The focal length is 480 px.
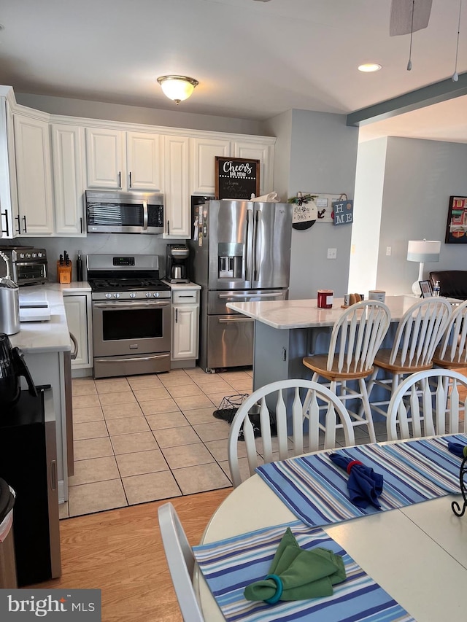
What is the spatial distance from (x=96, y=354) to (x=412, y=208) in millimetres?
4614

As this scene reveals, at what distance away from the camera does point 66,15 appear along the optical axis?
9.02ft

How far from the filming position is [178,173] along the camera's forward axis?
15.5 feet

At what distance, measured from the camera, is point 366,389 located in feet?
10.9

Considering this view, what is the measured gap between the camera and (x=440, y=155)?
6480 millimetres

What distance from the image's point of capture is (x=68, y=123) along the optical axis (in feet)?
14.0

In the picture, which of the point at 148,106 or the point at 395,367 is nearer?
the point at 395,367

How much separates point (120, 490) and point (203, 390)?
5.49 feet

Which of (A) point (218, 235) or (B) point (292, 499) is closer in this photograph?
(B) point (292, 499)

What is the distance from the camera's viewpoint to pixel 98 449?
3.06 metres

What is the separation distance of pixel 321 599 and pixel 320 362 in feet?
7.15

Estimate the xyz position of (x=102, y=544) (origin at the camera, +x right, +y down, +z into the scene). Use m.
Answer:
(-0.60, 1.06, 2.16)

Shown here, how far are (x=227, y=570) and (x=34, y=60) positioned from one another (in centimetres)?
378

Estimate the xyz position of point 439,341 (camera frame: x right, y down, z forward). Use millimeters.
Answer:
(1443, 215, 3328)

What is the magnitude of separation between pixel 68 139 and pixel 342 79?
2439 millimetres

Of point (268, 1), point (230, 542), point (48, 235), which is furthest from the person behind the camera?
point (48, 235)

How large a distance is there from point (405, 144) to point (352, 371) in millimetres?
4487

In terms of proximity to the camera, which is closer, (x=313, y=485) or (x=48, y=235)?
(x=313, y=485)

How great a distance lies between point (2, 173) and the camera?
3.49 m

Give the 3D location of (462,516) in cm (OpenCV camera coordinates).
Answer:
(56, 51, 117)

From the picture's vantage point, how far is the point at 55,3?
259cm

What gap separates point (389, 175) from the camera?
6.26 meters

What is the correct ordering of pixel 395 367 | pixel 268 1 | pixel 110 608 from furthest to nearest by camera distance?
pixel 395 367
pixel 268 1
pixel 110 608
